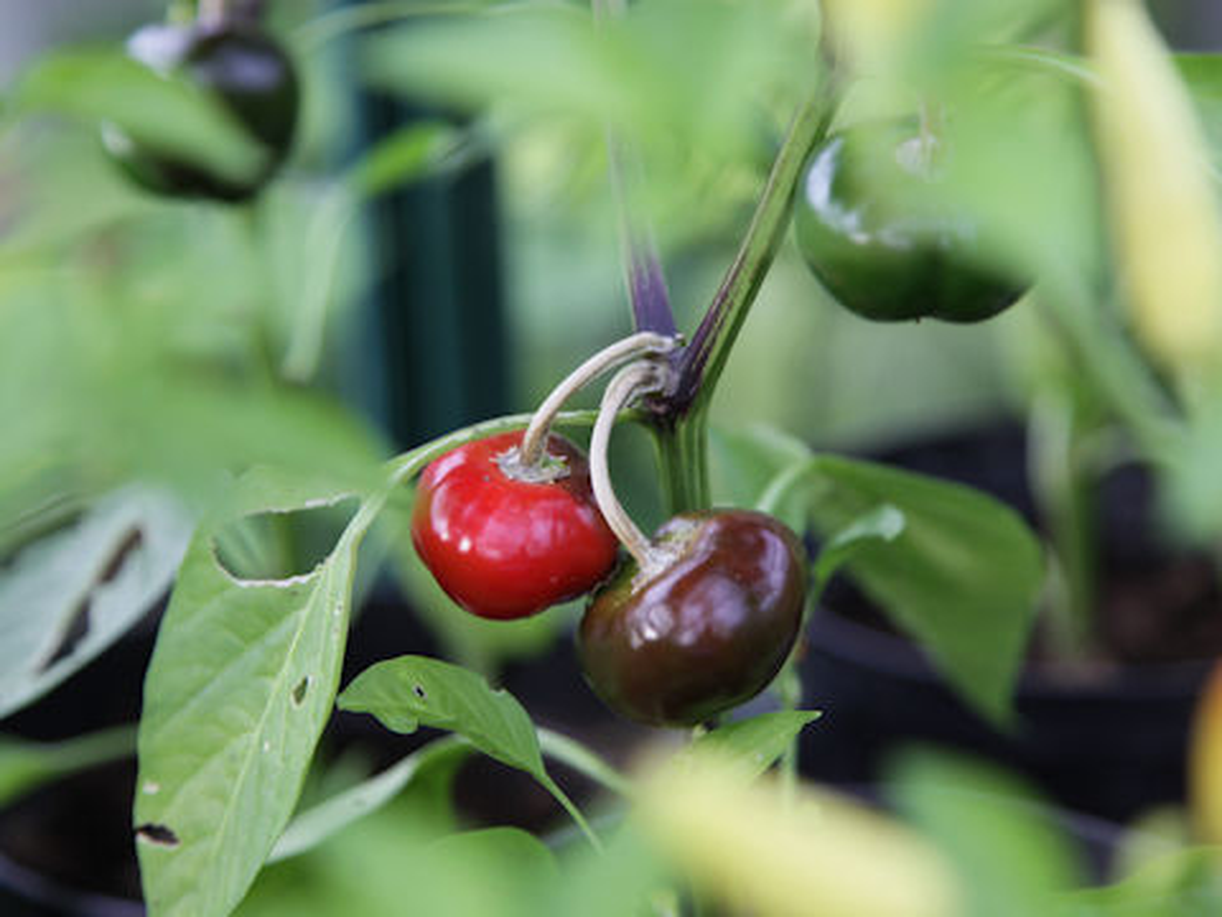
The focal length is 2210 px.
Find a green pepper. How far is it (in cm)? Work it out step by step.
Pixel: (892, 230)
Endpoints: (815, 151), (978, 319)
Size in the image = √((978 − 815)² + (319 − 151)²) = 234 px
Actual size ≈ 2.8 cm
Distance = focal length × actual size ÷ size in the image = 2210 × 2.8 ÷ 234 = 26.4 cm
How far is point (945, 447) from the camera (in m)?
0.608
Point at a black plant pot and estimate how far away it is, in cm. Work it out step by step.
Pixel: (1047, 737)
Endpoints: (808, 691), (1185, 747)
Size in the image = √((1185 − 808)² + (747 − 691)²) = 381 px
Actual size ≈ 8.4 cm
Distance = focal length × actual size ÷ size in the image = 2210 × 8.4 ÷ 381 = 48.7 cm
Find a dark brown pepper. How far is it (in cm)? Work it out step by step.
Pixel: (696, 620)
Endpoints: (604, 701), (795, 536)
Size in the image = √((795 − 604)² + (701 − 536)²) = 252 px
Actual size ≈ 2.8 cm
Distance = focal length × actual size ÷ size in the image = 2210 × 2.8 ÷ 252 = 24.6 cm
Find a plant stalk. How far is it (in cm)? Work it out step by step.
Pixel: (749, 261)
Endpoints: (683, 413), (826, 87)
Size in the image = √((826 − 683)² + (413 − 87)²) = 356 px
Actual size ≈ 4.0 cm
Distance = focal length × actual size ÷ size in the image = 2210 × 4.0 ÷ 356 = 24.8 cm
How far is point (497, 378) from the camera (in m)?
0.590
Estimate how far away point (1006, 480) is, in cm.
60.5
